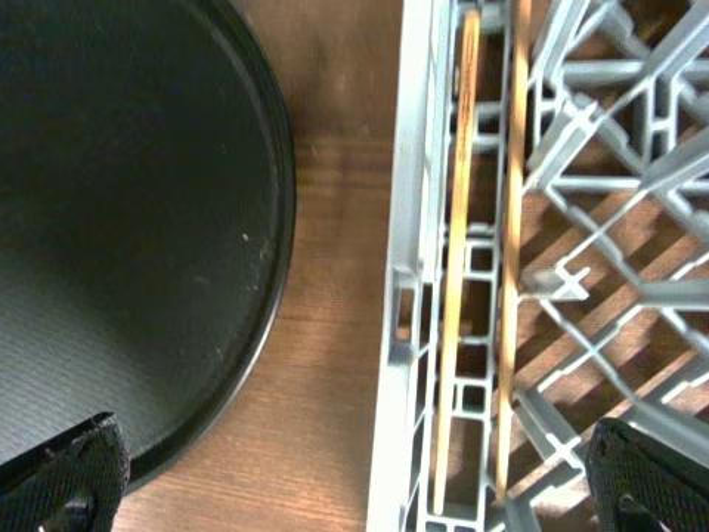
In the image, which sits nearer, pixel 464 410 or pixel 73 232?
pixel 464 410

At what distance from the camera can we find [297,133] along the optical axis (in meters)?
0.277

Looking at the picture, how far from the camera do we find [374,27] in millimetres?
273

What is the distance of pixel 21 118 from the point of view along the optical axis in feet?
1.026

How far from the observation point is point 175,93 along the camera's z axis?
0.291 meters

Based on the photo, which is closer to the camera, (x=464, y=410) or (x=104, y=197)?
(x=464, y=410)

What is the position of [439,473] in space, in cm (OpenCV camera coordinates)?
(4.0, 9.8, 22.7)

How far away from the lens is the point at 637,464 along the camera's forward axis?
0.259ft

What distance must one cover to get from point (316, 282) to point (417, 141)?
0.126 m

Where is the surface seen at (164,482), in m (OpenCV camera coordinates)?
(-0.112, 0.127, 0.280)

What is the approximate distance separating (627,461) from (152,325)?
0.857 ft

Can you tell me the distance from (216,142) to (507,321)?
0.628 ft

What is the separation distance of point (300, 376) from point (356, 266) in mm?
68

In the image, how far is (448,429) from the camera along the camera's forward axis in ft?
0.747

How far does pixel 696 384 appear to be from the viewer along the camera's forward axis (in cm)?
20.8

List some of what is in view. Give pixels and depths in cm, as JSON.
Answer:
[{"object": "chopsticks", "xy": [464, 222], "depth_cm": 23.1}]

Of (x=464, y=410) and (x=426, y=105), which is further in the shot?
(x=464, y=410)

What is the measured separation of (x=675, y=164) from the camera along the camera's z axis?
191 millimetres
